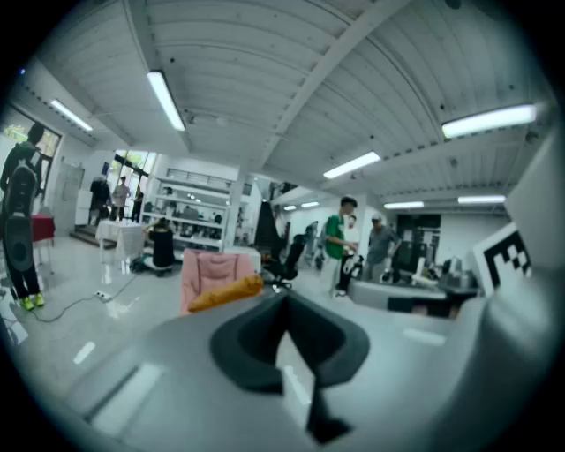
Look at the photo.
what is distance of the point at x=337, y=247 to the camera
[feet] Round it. Around 6 ft.
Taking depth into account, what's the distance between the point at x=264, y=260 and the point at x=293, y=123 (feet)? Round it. Looks like 8 ft.
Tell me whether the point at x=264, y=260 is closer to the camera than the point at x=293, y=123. No.
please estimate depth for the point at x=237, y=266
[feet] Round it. That's 4 ft.
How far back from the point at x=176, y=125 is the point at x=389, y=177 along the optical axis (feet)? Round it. 4 ft behind.
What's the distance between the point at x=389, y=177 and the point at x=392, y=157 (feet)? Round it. About 3 ft apart.
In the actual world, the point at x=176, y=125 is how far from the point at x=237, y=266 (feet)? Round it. Approximately 7 ft.
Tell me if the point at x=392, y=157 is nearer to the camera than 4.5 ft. No.
